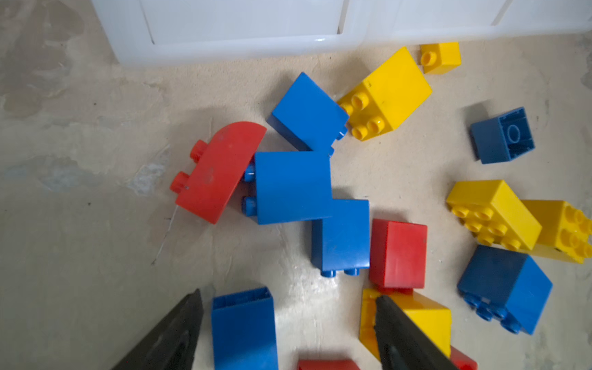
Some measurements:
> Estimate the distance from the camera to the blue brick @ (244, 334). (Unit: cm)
The distance from the camera to the blue brick @ (244, 334) comes out to 11.9 centimeters.
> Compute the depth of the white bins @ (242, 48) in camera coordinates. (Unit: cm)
The camera is separated from the white bins @ (242, 48) by 11.1 centimeters.
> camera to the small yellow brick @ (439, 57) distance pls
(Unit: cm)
The scene depth at the small yellow brick @ (439, 57) is 16.7 centimeters.
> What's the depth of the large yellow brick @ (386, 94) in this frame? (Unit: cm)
The z-distance from the camera to the large yellow brick @ (386, 94) is 13.1 centimeters.
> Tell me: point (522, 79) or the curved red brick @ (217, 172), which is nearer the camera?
In the depth comparison of point (522, 79) and the curved red brick @ (217, 172), the closer one is the curved red brick @ (217, 172).
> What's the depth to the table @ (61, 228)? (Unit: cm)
The image puts the table @ (61, 228) at a depth of 10.9 centimeters.
